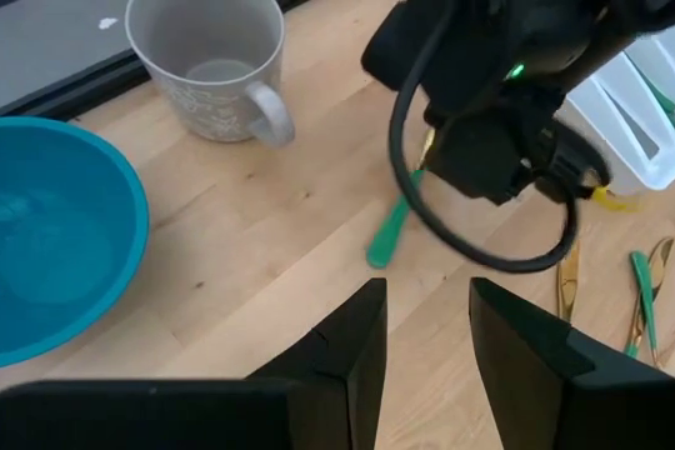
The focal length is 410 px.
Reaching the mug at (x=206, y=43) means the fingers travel 17 cm left, 9 cm up and 27 cm forward.
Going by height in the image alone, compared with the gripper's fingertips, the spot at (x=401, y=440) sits lower.
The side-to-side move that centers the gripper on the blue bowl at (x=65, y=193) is 24 cm left.
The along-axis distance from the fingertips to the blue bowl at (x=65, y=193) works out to 18 cm.
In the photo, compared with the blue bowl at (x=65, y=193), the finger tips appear lower.
